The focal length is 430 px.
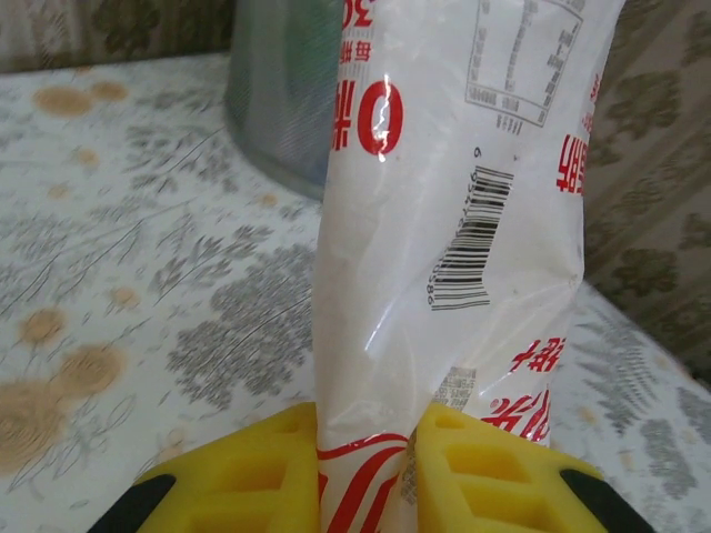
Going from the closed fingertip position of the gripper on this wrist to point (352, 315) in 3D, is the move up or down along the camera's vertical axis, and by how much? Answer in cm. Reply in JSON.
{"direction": "up", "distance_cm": 2.6}

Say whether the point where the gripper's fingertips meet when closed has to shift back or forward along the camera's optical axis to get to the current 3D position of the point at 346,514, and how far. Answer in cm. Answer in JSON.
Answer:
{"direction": "back", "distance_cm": 1.9}

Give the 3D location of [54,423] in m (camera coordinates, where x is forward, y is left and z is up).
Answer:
(0.221, 0.157, -0.081)

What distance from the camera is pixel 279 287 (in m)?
0.33

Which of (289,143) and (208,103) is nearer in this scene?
(289,143)

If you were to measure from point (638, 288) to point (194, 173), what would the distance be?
0.53 metres

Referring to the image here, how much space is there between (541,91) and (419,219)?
39 millimetres

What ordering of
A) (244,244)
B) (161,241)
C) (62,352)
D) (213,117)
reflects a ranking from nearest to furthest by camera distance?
(62,352), (161,241), (244,244), (213,117)

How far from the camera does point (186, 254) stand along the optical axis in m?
0.31

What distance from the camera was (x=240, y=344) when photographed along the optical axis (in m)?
0.29

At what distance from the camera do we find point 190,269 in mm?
307

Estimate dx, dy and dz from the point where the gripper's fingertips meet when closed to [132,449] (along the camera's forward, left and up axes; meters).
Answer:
(0.134, 0.122, -0.062)

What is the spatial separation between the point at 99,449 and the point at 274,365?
0.348 feet

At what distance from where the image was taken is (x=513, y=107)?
83 millimetres

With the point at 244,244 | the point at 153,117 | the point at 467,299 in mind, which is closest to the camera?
the point at 467,299

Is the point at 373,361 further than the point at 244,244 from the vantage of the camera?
No

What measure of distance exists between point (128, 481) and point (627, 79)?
552 mm

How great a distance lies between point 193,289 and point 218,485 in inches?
9.74

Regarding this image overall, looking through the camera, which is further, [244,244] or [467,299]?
[244,244]

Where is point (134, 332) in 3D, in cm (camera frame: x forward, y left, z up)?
(26.5, 13.8, -4.0)

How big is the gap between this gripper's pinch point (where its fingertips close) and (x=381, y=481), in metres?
0.02

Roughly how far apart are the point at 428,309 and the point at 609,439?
1.207 feet

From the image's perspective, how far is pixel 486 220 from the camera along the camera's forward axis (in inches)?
3.43

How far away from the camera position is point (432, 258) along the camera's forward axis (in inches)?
3.17

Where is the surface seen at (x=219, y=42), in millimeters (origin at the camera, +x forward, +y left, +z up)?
(520, 170, 272)

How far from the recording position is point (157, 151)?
36.2 cm

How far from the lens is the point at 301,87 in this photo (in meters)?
0.32
